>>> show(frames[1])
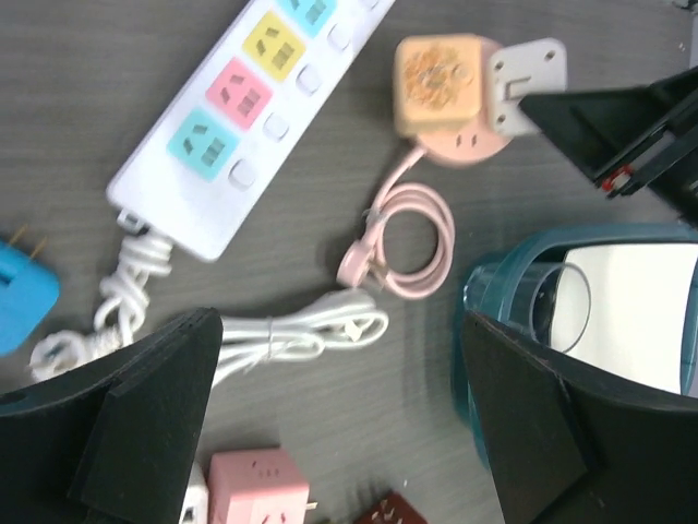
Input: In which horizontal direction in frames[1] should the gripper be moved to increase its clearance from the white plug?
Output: right
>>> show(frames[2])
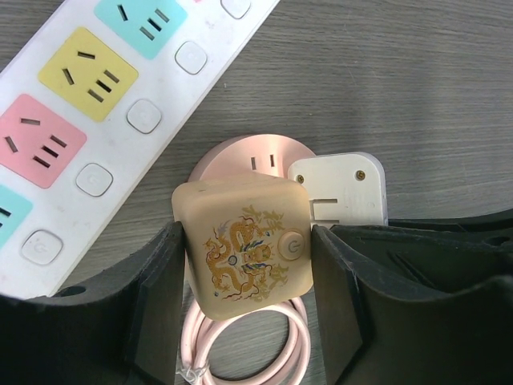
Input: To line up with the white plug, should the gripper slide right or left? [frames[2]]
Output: right
